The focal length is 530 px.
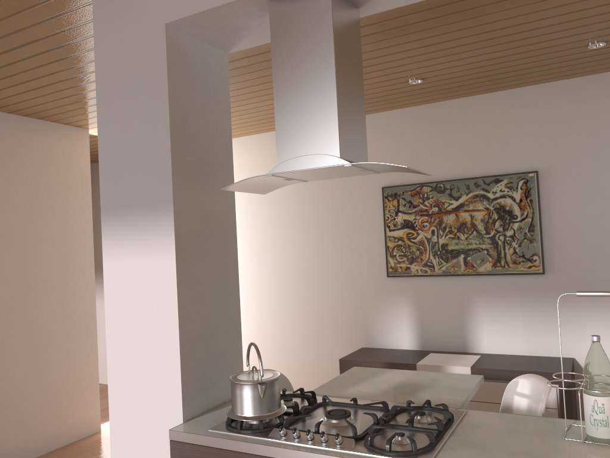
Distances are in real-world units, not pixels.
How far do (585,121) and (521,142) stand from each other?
46 cm

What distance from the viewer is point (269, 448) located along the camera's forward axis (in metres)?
1.71

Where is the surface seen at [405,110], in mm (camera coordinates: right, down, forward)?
(877, -1038, 4613)

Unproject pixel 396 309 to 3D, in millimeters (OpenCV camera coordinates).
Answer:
(805, 705, 4648)

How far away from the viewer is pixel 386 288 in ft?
15.4

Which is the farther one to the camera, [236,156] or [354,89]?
[236,156]

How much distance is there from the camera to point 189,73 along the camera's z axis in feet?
7.05

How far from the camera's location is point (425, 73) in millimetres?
3674

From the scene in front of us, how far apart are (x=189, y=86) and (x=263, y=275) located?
3.35 metres

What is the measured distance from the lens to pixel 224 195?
2299 millimetres

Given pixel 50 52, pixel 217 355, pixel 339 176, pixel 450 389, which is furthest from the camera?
pixel 50 52

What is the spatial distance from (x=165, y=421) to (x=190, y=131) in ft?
3.74

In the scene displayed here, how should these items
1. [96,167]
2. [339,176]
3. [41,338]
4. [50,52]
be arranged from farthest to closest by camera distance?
[96,167]
[41,338]
[50,52]
[339,176]

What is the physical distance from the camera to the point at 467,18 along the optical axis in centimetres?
280

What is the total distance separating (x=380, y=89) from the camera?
4.02m

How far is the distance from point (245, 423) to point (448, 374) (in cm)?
157

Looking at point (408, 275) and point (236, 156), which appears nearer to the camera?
point (408, 275)

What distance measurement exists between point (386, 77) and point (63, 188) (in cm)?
285

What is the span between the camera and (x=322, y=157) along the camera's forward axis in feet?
5.85

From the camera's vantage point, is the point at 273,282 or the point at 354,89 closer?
the point at 354,89

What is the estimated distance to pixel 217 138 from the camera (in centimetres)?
228

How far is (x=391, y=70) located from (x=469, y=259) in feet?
5.60

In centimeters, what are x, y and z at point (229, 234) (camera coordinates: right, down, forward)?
(-33, 2, 232)
